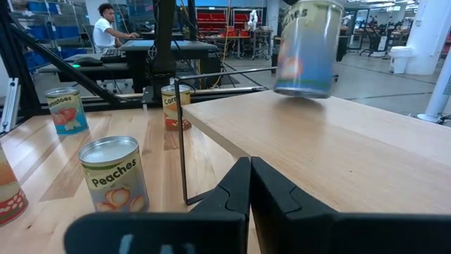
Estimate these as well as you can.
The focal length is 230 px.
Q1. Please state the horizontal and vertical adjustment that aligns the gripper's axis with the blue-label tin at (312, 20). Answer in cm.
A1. 7.6cm right, then 7.9cm up

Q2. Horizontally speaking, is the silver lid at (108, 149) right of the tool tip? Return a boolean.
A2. false

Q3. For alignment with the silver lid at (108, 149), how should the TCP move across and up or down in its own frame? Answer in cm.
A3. 15.6cm left, then 6.3cm down

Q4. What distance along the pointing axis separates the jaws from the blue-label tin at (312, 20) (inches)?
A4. 6.6in

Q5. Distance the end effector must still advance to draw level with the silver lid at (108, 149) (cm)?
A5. 15.4cm

